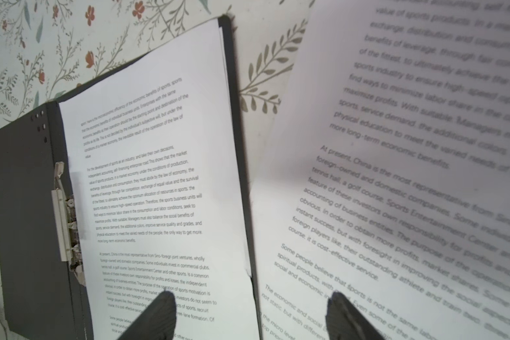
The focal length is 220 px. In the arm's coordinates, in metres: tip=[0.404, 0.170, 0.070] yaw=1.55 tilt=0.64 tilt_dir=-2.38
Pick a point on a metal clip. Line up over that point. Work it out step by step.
Metal clip: at (63, 204)
Spot straight below the gripper: (288, 261)
Gap right in the image ≈ -0.233 m
Gap up in the image ≈ 0.024 m
Image right, in the arm's axes = (cos(yaw), sin(yaw)) = (cos(1.55), sin(1.55)) = (0.021, 1.000)
Image up, in the arm's axes = (-sin(yaw), cos(yaw)) = (-1.000, 0.021)
Move = gap right × image right + gap up × image up = -0.233 × (0.021, 1.000) + 0.024 × (-1.000, 0.021) = (-0.029, -0.232) m
Goal = tip + move = (0.404, 0.170) + (-0.029, -0.232) = (0.375, -0.062) m
Distance to move = √((-0.029)² + (-0.232)²) = 0.234 m
Already lined up (within 0.02 m)? 0.234 ≥ 0.02, so no
